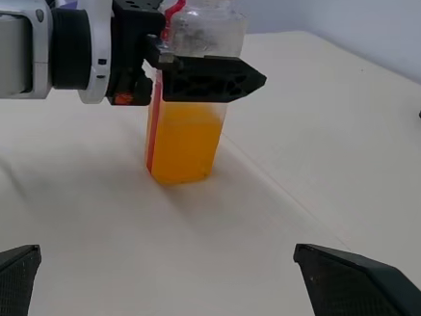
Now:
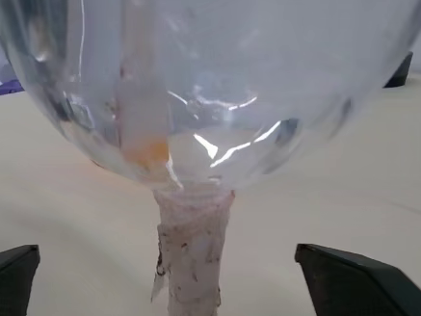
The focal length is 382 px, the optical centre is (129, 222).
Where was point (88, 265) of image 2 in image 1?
[123, 280]
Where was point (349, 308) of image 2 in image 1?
on the gripper
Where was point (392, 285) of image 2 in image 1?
on the gripper
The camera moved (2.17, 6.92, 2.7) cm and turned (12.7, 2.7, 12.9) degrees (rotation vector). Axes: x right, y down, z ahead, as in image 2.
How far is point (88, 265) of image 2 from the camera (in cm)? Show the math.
Match in image 1: (123, 280)
Lens distortion: small
With the camera's turn undone = (123, 280) rotated by (-12.7, -2.7, -12.9) degrees = (128, 373)
Parallax in y = 373 - 265 = 108 px
Pixels from centre = 373 - 222 = 151 px
Depth = (focal length * move down - pixels from centre * move ahead) / parallax = (382 * 6.92 - 151 * 2.7) / 108 = (2643.44 - 407.7) / 108 = 2235.74 / 108 = 20.7 cm
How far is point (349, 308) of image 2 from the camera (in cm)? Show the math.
Match in image 1: it moves with the camera, so can't triangulate
Depth: about 7.7 cm
